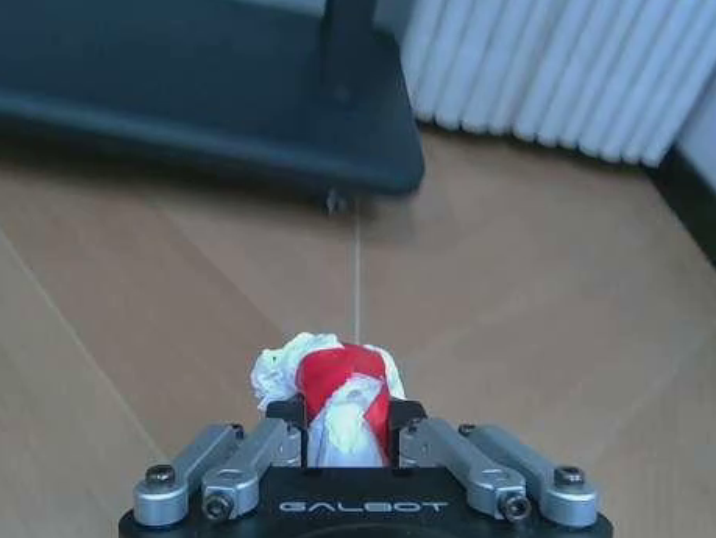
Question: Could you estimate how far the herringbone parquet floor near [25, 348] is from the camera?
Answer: 41.3 cm

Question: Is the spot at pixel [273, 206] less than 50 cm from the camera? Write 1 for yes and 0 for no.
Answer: 0

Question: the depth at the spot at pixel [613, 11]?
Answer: 74.8 cm

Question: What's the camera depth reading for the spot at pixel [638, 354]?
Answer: 58.8 cm

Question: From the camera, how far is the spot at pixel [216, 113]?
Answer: 57.1 cm

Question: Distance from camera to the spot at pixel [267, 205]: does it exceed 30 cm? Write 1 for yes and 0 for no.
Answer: 1

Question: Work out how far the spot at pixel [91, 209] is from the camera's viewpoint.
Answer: 54.7 cm

